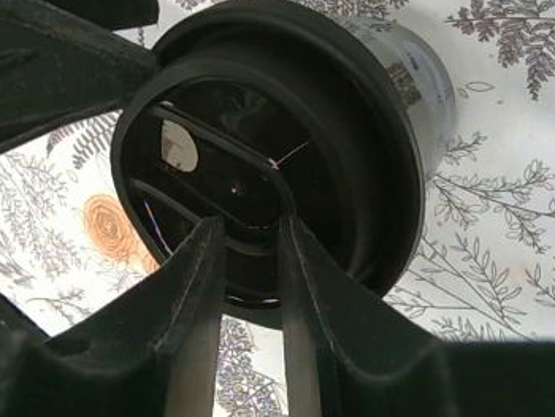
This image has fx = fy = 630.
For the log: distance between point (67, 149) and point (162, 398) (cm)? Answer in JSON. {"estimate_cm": 28.9}
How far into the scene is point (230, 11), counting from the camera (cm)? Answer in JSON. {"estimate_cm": 14.9}
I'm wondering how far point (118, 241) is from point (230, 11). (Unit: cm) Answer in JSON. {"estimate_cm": 22.2}
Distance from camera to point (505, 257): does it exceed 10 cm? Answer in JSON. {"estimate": true}
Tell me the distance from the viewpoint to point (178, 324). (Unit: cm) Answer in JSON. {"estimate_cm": 8.7}
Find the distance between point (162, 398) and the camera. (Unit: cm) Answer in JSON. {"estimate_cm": 7.5}
